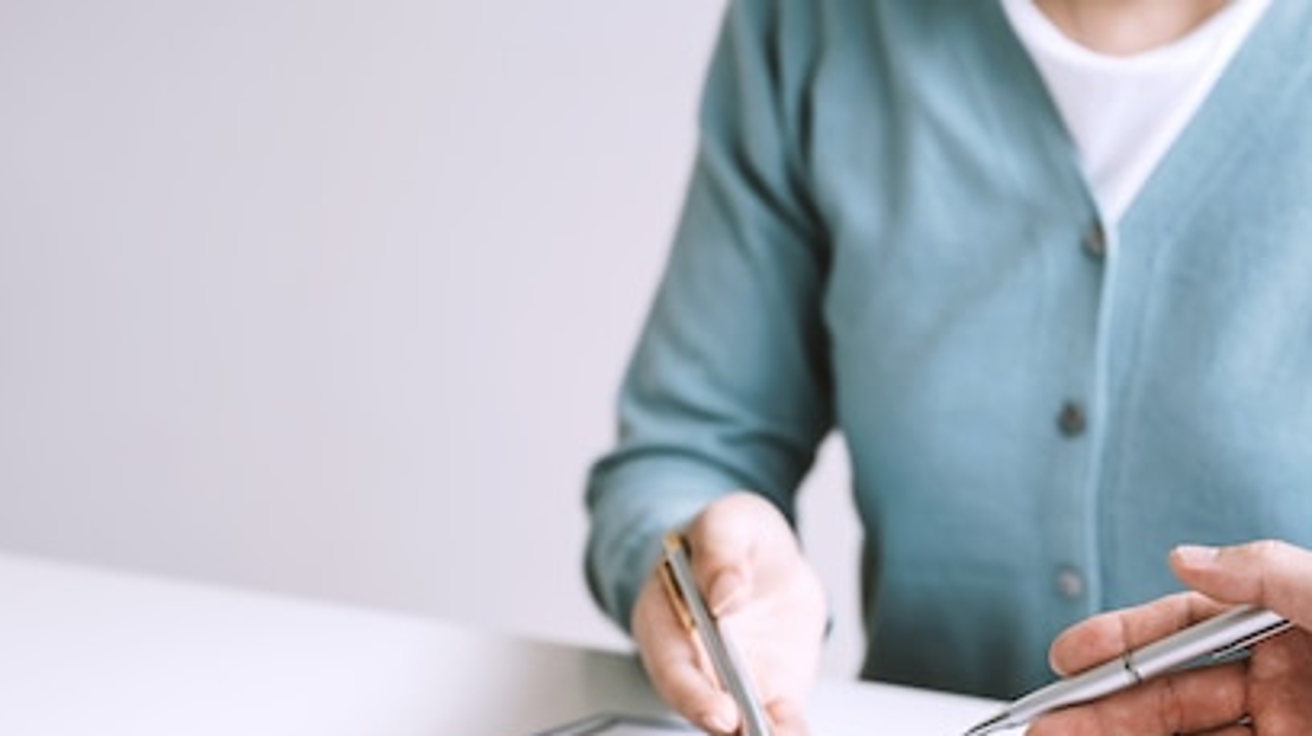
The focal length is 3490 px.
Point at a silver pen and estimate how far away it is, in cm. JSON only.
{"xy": [1146, 663], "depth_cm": 110.5}
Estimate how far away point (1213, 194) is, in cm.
150.6
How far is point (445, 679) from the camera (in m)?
1.460
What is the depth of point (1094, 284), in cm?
151.7
